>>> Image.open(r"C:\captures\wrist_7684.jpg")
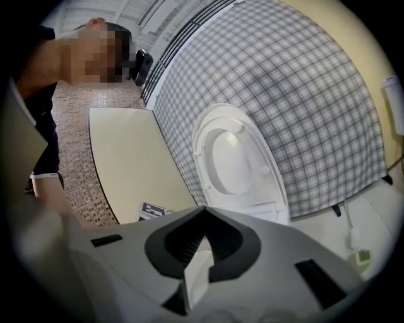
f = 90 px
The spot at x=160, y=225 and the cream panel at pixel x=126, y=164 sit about 97.8 centimetres from each other.
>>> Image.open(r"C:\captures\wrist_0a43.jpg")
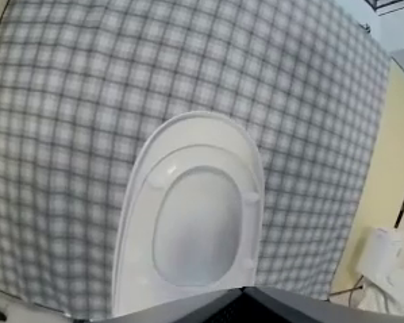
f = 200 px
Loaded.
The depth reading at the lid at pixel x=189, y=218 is 50.7 centimetres.
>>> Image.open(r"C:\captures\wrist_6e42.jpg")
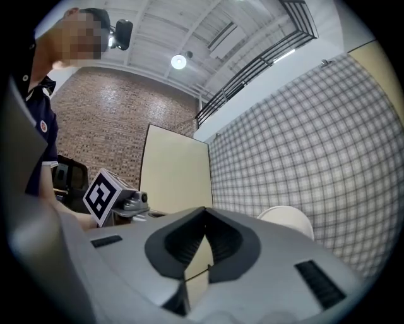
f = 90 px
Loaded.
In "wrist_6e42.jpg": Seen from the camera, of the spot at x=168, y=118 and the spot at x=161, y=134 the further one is the spot at x=168, y=118.
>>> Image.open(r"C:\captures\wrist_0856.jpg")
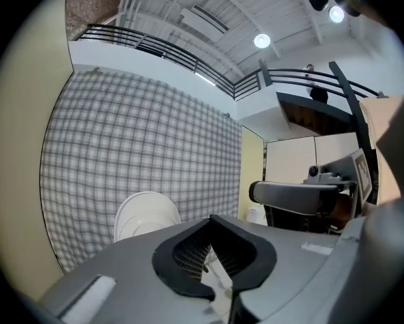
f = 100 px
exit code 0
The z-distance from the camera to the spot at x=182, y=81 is 142.7 centimetres.
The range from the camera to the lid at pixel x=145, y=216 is 39.7 centimetres.
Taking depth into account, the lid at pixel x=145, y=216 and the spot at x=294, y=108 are 262.8 centimetres apart.
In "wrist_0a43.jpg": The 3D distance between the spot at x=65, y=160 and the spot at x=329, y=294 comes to 160.8 centimetres.
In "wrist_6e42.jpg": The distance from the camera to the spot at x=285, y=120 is 46.3 centimetres.
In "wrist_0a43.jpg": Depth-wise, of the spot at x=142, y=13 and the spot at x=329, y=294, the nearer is the spot at x=142, y=13.
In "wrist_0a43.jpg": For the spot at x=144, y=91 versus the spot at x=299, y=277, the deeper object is the spot at x=299, y=277.
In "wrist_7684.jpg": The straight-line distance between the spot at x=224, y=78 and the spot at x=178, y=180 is 108.0 centimetres.
